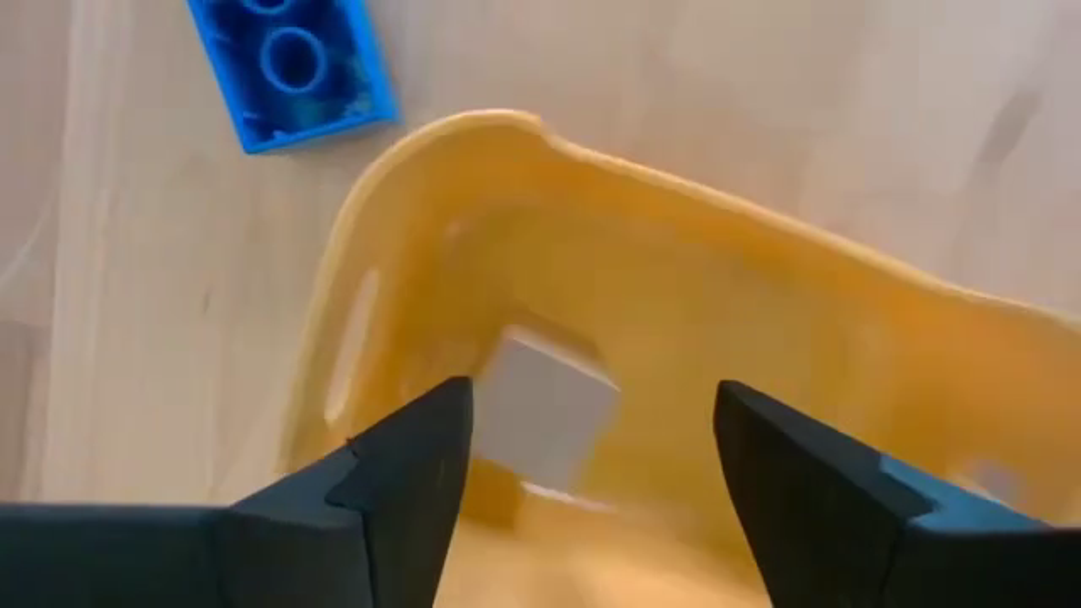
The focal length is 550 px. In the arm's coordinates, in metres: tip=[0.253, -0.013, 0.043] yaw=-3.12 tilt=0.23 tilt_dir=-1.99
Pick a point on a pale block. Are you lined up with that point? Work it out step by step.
Pale block: at (544, 406)
Spot straight below the gripper: (577, 372)
Offset right in the picture ≈ -0.008 m
Offset up in the picture ≈ -0.008 m
Picture right, in the arm's axes = (cos(yaw), sin(yaw)) = (cos(-3.12), sin(-3.12)) = (-1.000, -0.022)
Picture up, in the arm's axes = (-sin(yaw), cos(yaw)) = (0.022, -1.000)
Move = offset right × picture right + offset up × picture up = -0.008 × (-1.000, -0.022) + (-0.008) × (0.022, -1.000) = (0.008, 0.008) m
Goal = tip + move = (0.253, -0.013) + (0.008, 0.008) = (0.261, -0.005) m
Distance to move = √(0.008² + 0.008²) = 0.011 m
Lined up (within 0.02 m)? 0.011 < 0.02, so yes
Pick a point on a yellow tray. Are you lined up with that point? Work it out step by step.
Yellow tray: at (710, 289)
Spot straight below the gripper: (577, 372)
Offset right in the picture ≈ 0.042 m
Offset up in the picture ≈ 0.018 m
Picture right, in the arm's axes = (cos(yaw), sin(yaw)) = (cos(-3.12), sin(-3.12)) = (-1.000, -0.022)
Picture up, in the arm's axes = (-sin(yaw), cos(yaw)) = (0.022, -1.000)
Move = offset right × picture right + offset up × picture up = 0.042 × (-1.000, -0.022) + 0.018 × (0.022, -1.000) = (-0.042, -0.019) m
Goal = tip + move = (0.253, -0.013) + (-0.042, -0.019) = (0.211, -0.032) m
Distance to move = √((-0.042)² + (-0.019)²) = 0.046 m
Lined up (within 0.02 m)? 0.046 ≥ 0.02, so no
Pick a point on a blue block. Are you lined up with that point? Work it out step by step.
Blue block: at (291, 68)
Spot straight below the gripper: (577, 372)
Offset right in the picture ≈ -0.066 m
Offset up in the picture ≈ 0.073 m
Picture right, in the arm's axes = (cos(yaw), sin(yaw)) = (cos(-3.12), sin(-3.12)) = (-1.000, -0.022)
Picture up, in the arm's axes = (-sin(yaw), cos(yaw)) = (0.022, -1.000)
Move = offset right × picture right + offset up × picture up = -0.066 × (-1.000, -0.022) + 0.073 × (0.022, -1.000) = (0.068, -0.072) m
Goal = tip + move = (0.253, -0.013) + (0.068, -0.072) = (0.321, -0.085) m
Distance to move = √(0.068² + (-0.072)²) = 0.099 m
Lined up (within 0.02 m)? 0.099 ≥ 0.02, so no
